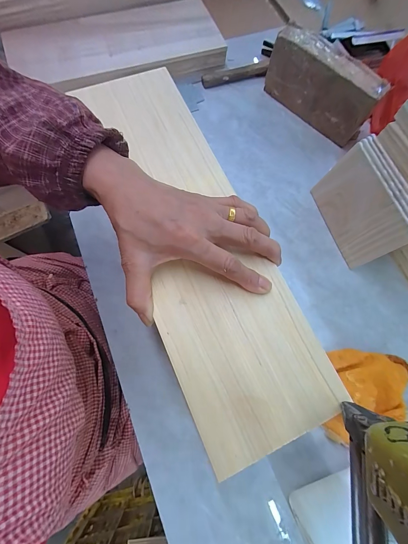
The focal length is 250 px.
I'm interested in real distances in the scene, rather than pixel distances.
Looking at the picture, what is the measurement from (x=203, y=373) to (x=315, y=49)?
1.742ft

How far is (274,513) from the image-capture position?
0.303 meters

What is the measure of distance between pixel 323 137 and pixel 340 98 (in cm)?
7.2

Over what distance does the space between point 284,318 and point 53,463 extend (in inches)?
7.63

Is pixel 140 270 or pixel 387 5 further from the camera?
pixel 387 5

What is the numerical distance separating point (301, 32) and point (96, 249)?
501 mm

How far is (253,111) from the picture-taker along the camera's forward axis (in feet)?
1.649

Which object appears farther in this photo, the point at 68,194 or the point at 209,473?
the point at 209,473

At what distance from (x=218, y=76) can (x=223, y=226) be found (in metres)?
0.466

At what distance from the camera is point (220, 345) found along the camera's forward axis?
0.207 meters

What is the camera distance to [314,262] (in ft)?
1.339

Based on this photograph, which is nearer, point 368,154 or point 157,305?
point 157,305

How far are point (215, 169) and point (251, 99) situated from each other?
1.163ft

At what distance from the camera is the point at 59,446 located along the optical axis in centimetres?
16.7

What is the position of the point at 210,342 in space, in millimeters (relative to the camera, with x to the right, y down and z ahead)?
(5, 59, 207)

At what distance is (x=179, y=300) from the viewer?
216mm

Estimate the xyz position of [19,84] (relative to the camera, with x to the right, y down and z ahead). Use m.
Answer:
(-0.143, -0.145, 0.193)

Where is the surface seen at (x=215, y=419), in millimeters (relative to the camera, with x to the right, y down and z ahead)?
(9, 113, 191)

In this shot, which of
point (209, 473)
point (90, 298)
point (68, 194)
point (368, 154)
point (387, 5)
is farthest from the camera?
point (387, 5)

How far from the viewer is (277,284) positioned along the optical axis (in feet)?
0.737

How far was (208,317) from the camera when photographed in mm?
213

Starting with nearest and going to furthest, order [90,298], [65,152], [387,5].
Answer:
[65,152] < [90,298] < [387,5]

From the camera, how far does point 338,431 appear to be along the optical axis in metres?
0.324
